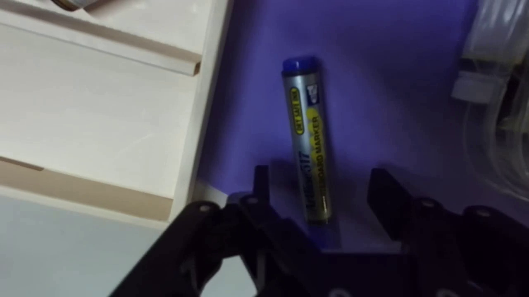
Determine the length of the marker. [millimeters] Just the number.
92

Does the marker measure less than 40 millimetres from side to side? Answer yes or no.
yes

